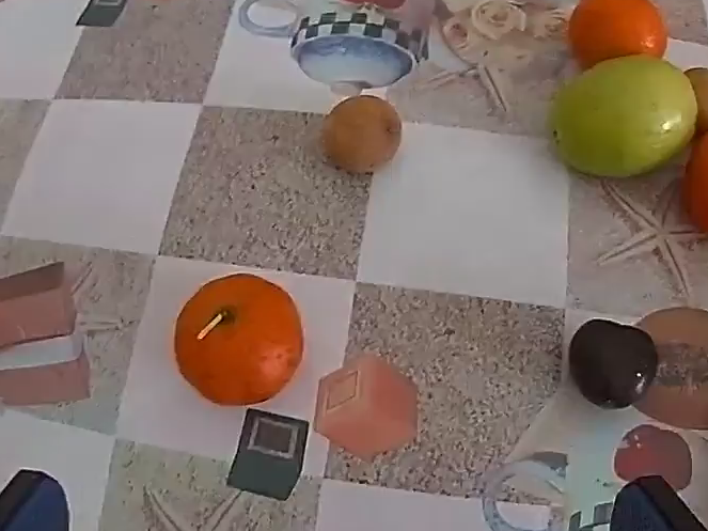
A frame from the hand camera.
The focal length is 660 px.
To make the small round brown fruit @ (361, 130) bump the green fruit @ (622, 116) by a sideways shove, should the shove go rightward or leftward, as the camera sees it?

rightward

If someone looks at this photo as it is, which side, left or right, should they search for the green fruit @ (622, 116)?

right

